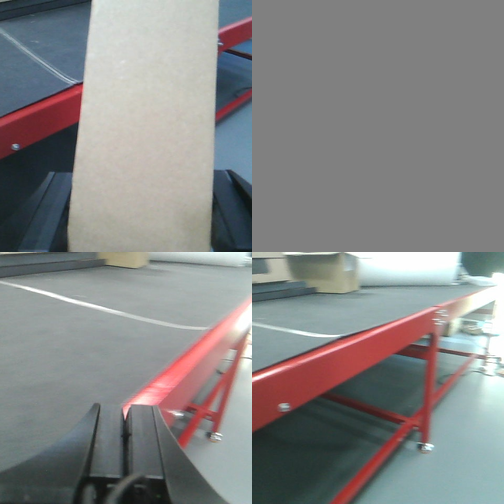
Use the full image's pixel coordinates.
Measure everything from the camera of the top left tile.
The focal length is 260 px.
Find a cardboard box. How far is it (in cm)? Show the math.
Location: (147, 105)
Endpoints: (79, 123), (214, 128)
Size in the image = sqrt((214 - 79)^2 + (128 - 123)^2) = 135 px
Physical size: about 4.8 cm
Distance = focal length * physical size / size in the image = 260 * 4.8 / 135 = 9.2 cm
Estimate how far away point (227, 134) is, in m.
1.708
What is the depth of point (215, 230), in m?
0.083
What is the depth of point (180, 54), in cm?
9.6
